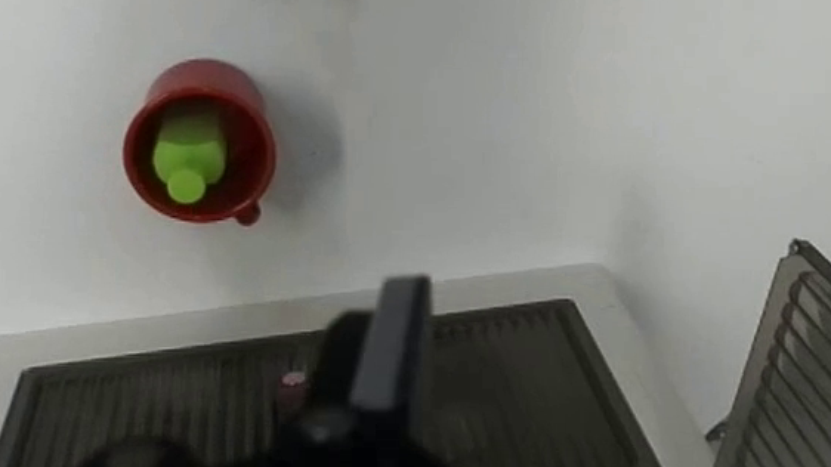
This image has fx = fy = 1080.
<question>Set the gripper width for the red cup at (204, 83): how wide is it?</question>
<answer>10 cm</answer>
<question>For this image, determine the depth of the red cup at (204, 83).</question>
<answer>72 cm</answer>
